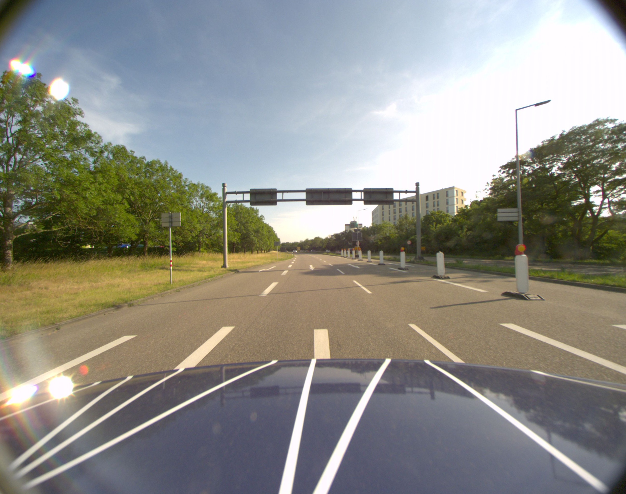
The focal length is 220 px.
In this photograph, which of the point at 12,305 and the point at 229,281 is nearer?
the point at 12,305

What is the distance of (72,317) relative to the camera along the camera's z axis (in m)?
5.68

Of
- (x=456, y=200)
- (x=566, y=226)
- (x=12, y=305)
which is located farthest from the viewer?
(x=456, y=200)

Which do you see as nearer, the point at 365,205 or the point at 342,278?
the point at 342,278

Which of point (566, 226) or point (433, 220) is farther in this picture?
point (433, 220)

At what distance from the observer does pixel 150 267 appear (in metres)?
16.6

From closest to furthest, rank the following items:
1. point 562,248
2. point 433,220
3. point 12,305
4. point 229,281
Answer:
point 12,305 → point 229,281 → point 562,248 → point 433,220

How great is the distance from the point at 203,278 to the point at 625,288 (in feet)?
55.2

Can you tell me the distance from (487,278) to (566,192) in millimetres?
20999

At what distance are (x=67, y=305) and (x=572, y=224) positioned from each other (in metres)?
39.2

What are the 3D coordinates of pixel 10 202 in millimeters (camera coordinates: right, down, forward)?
(-16243, -2538, 11761)

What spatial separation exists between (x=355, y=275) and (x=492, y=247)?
28.7m

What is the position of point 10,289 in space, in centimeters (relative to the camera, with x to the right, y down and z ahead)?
(-1156, 152, 838)

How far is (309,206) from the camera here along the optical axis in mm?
19834

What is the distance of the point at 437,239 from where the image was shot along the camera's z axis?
40.5m

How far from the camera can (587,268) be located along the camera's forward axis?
15309 millimetres

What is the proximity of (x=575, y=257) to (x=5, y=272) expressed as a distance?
43.4 meters

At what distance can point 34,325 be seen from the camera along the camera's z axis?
5122 millimetres

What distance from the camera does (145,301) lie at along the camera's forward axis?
738 centimetres

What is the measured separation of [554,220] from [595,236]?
11.6 metres

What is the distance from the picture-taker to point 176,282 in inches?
445

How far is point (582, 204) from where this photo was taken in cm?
2134

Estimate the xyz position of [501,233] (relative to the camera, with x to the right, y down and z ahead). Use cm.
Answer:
(2510, -215, 2947)
